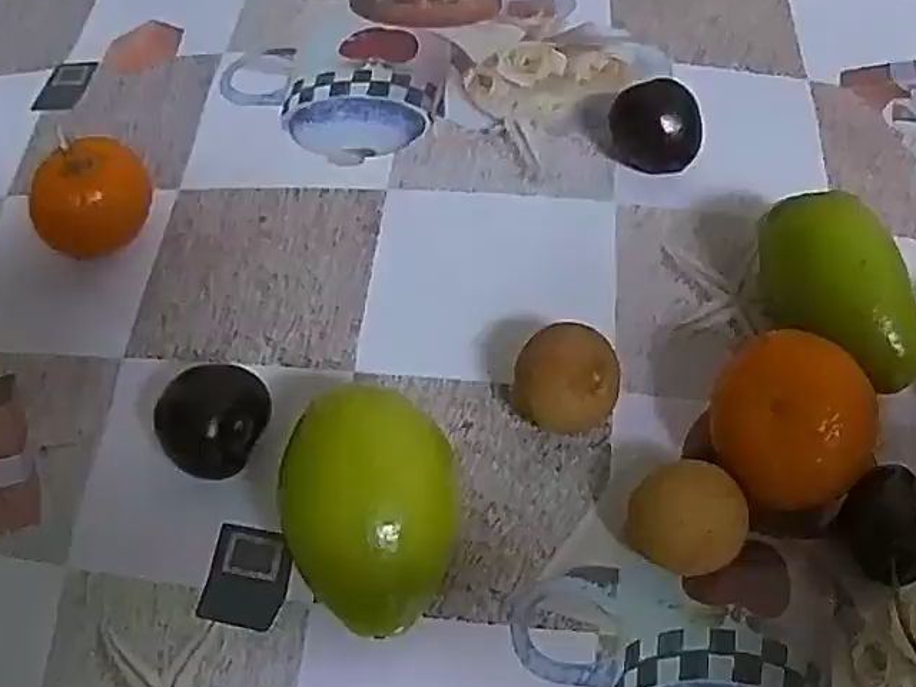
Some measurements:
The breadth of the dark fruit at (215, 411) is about 2.6 cm.
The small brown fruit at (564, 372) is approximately 2.4 cm in width.
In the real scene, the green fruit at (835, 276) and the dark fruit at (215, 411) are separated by 15.1 cm, point to point.
